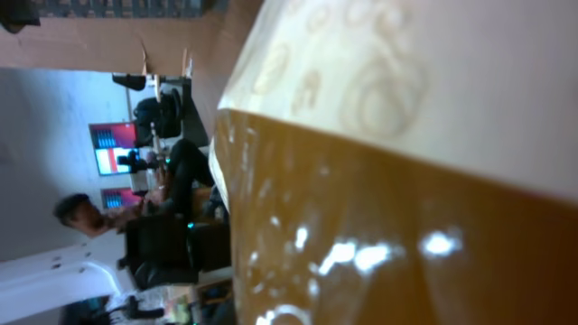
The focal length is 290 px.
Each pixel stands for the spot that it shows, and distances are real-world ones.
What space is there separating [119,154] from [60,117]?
2.453ft

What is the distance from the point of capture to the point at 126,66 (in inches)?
28.71

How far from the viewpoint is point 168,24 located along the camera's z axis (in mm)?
711

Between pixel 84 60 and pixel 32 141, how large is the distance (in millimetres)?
3447

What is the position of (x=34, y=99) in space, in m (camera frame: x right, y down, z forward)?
(-2.779, -0.678, 3.200)

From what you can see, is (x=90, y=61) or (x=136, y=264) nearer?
(x=136, y=264)

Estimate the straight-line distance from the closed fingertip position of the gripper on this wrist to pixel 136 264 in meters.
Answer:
0.321

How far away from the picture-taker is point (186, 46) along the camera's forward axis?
2.503 ft

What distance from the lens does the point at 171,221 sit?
394 millimetres

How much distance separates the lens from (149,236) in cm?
36.1

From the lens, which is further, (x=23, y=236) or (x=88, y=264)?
(x=23, y=236)

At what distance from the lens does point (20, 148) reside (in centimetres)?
317.3

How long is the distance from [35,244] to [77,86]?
6.048ft

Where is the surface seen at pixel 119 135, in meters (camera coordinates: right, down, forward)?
(-1.988, -0.301, 3.471)

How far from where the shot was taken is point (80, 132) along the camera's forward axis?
11.096ft

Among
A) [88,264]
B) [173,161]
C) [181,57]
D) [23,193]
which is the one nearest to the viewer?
[88,264]

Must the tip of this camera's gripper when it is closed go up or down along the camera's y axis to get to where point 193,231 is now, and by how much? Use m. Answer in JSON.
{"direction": "down", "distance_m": 0.062}

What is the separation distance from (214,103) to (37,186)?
12.344 feet

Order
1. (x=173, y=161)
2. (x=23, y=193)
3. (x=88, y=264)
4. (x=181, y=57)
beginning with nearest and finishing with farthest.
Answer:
(x=88, y=264), (x=181, y=57), (x=173, y=161), (x=23, y=193)

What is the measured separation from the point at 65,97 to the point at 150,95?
0.892m

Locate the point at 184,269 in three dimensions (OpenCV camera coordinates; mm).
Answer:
(-132, 141, 379)

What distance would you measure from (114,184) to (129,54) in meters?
3.305

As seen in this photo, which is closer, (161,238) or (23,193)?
(161,238)

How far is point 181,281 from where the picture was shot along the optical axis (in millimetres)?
381

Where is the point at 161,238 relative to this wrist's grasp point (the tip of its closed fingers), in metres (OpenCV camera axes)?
(-0.157, 0.063, 0.271)

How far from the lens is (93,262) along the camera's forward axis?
1.098ft
